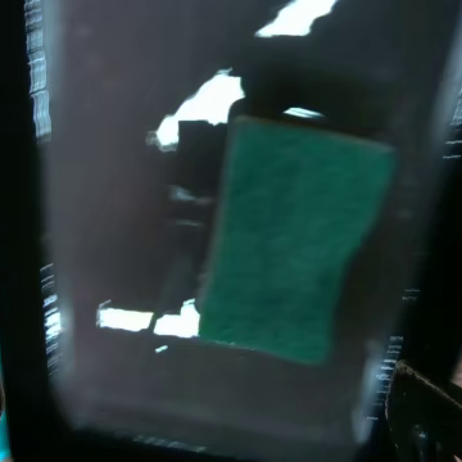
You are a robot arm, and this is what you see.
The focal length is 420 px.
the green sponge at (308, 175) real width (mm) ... 62
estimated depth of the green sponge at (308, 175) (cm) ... 17.4
